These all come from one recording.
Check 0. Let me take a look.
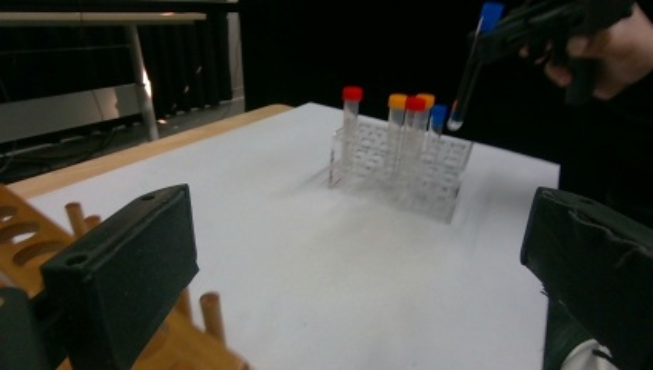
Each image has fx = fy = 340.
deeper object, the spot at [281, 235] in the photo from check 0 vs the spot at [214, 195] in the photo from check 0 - The spot at [214, 195] in the photo from check 0
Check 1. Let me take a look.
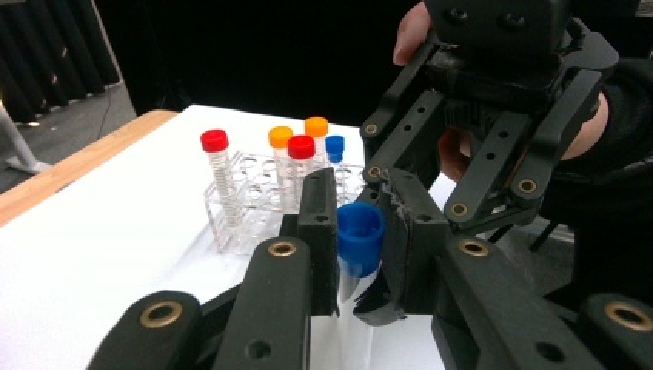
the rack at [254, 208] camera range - 1 foot
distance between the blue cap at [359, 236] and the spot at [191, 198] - 1 foot
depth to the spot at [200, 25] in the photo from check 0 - 8 feet
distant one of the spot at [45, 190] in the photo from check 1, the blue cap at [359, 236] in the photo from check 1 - The spot at [45, 190] in the photo from check 1
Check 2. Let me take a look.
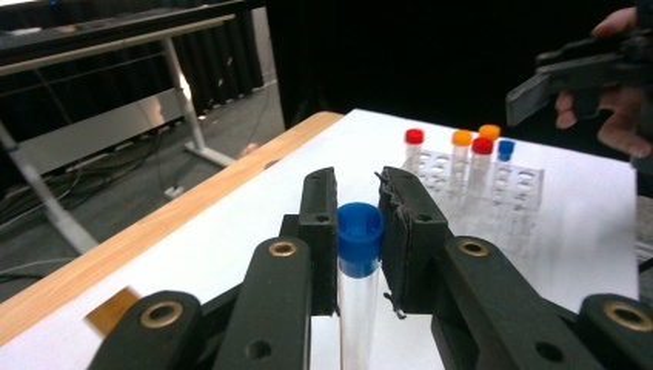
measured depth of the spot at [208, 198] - 2 feet
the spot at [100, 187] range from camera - 6 feet
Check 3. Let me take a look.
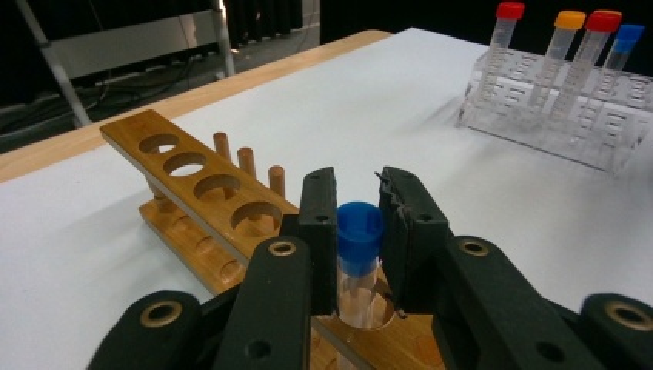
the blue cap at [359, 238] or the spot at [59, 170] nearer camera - The blue cap at [359, 238]
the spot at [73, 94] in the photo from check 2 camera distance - 5 feet
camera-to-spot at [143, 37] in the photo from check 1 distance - 4 feet
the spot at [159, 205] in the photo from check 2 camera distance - 5 feet
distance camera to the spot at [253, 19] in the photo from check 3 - 8 feet
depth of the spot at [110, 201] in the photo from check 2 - 5 feet
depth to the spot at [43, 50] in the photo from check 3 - 4 feet
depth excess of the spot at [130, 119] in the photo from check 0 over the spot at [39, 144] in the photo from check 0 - 1 foot
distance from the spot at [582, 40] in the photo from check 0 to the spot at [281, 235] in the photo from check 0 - 1 foot
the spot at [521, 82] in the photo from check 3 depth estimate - 1 foot
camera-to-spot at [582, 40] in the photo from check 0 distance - 1 foot
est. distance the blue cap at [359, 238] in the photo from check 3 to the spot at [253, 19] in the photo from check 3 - 8 feet
